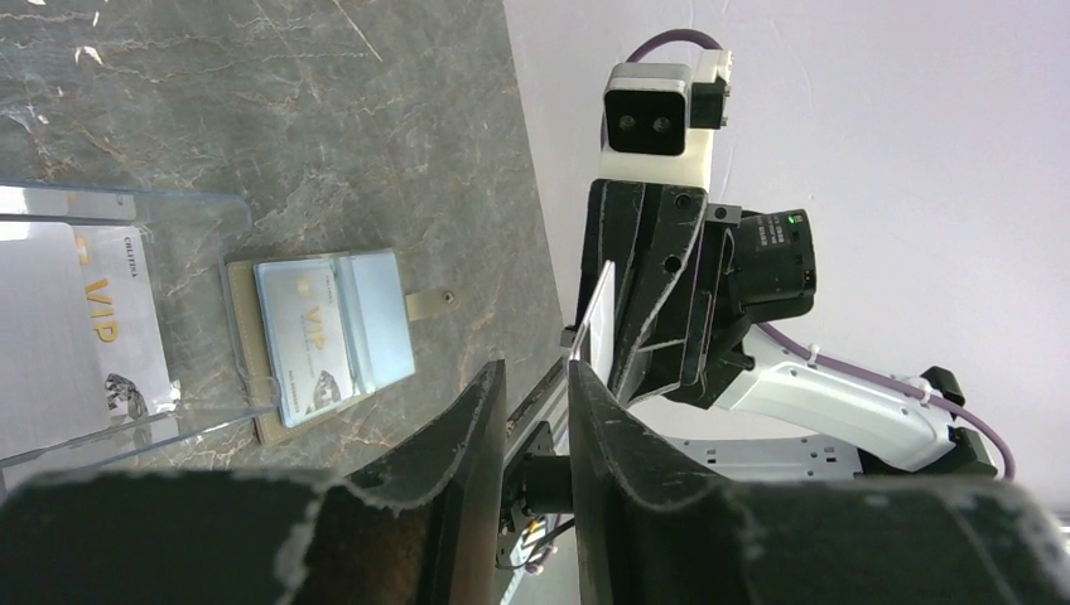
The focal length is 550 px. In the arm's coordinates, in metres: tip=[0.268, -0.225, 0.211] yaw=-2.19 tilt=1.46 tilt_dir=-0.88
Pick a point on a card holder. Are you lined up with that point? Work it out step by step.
Card holder: at (372, 322)
Going straight down, the gripper lands at: (89, 427)
Error right in the picture ≈ 0.151 m
Error up in the picture ≈ 0.100 m
Picture right, in the arm's axes = (cos(yaw), sin(yaw)) = (cos(-2.19), sin(-2.19)) = (-0.580, -0.814)
Picture up, in the arm's axes = (-sin(yaw), cos(yaw)) = (0.814, -0.580)
Move = error right × picture right + error up × picture up = 0.151 × (-0.580, -0.814) + 0.100 × (0.814, -0.580) = (-0.006, -0.181) m
New position = tip + move = (0.268, -0.225) + (-0.006, -0.181) = (0.262, -0.406) m
Distance to move = √((-0.006)² + (-0.181)²) = 0.181 m
Lined up (within 0.02 m)? 0.181 ≥ 0.02, so no
